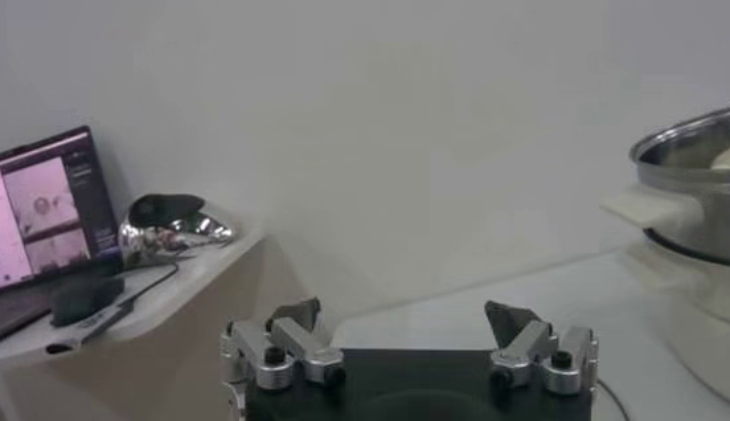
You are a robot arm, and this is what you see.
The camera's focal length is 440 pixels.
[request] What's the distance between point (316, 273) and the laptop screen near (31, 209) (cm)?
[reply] Looks like 53.8 centimetres.
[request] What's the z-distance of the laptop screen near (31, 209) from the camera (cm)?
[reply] 82.5 centimetres or so.
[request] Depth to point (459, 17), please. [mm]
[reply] About 652 millimetres from the camera.
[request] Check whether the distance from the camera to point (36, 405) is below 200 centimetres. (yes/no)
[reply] Yes
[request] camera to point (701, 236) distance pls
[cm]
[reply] Approximately 31.6 centimetres.
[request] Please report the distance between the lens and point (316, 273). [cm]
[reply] Around 79.1 centimetres.
